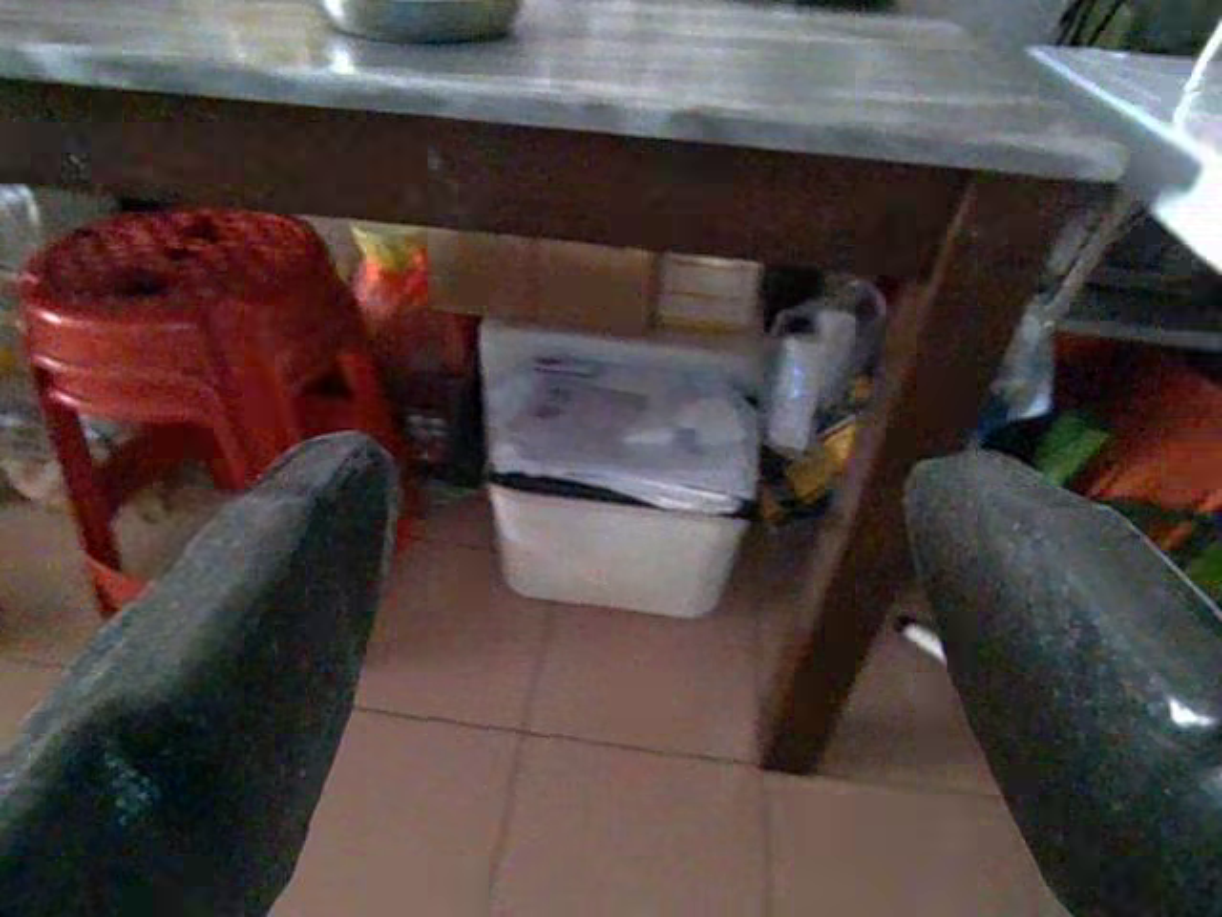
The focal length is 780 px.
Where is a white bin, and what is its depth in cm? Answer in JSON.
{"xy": [583, 553], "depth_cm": 96.0}
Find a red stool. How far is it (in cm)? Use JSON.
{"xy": [197, 325], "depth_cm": 70.5}
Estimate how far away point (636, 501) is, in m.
0.880
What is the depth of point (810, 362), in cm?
95.6
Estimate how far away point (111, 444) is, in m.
0.975
